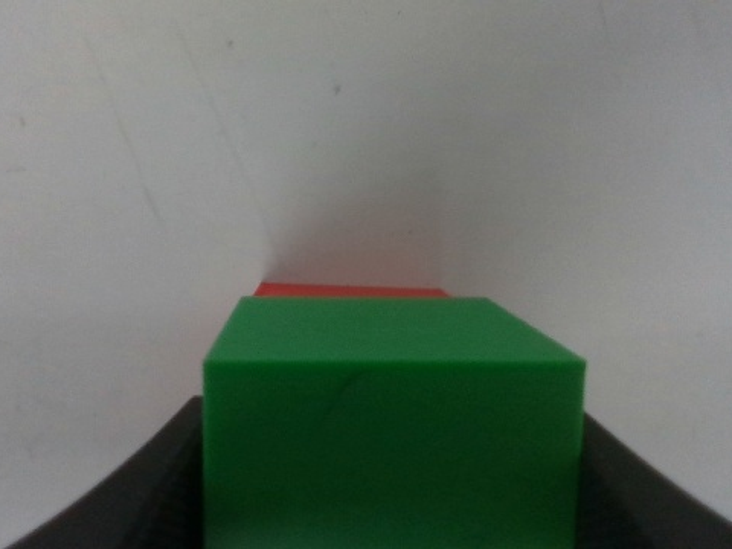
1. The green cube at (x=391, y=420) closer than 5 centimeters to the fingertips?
Yes
